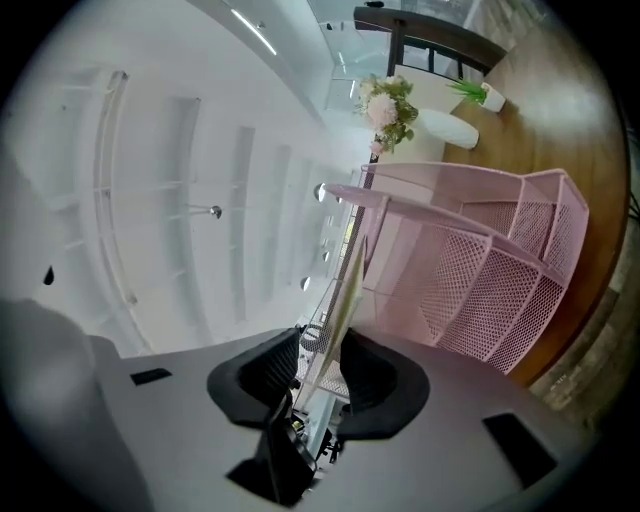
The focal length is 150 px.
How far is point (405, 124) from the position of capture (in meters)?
0.282
